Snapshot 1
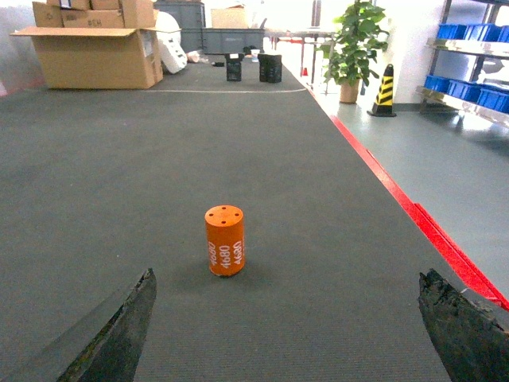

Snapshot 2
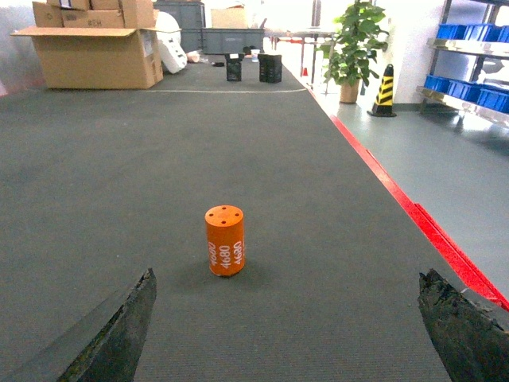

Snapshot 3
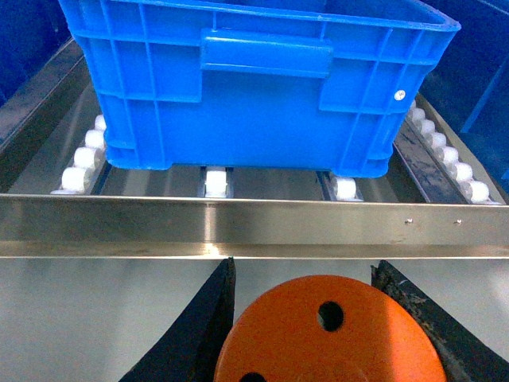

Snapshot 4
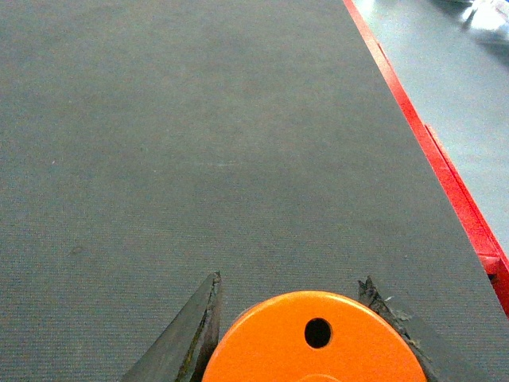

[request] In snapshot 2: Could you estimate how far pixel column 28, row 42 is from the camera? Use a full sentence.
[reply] The range from the camera to pixel column 28, row 42 is 149.1 centimetres.
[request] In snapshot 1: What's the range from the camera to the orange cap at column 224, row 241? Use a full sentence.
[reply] The z-distance from the camera to the orange cap at column 224, row 241 is 36.7 centimetres.
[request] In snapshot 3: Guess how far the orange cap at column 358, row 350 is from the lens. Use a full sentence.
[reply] Along the camera's viewing axis, the orange cap at column 358, row 350 is 6.3 centimetres out.
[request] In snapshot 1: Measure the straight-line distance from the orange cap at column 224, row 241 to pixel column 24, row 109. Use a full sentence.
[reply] The segment joining the orange cap at column 224, row 241 and pixel column 24, row 109 has a length of 116.7 centimetres.
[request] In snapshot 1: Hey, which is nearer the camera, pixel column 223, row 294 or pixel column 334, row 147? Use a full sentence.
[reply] Between pixel column 223, row 294 and pixel column 334, row 147, the one that comes first in depth is pixel column 223, row 294.
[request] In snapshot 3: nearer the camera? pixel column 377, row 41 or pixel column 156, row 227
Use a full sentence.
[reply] Depth-wise, of pixel column 377, row 41 and pixel column 156, row 227, the nearer is pixel column 377, row 41.
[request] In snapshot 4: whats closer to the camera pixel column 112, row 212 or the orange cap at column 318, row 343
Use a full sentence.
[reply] Between the orange cap at column 318, row 343 and pixel column 112, row 212, the nearer to the camera turns out to be the orange cap at column 318, row 343.
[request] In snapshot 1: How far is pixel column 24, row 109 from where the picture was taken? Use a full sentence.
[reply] The distance from the camera to pixel column 24, row 109 is 113.3 centimetres.
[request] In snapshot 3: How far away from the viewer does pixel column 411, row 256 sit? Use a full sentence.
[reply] Looking through the camera, pixel column 411, row 256 is about 36.9 centimetres away.
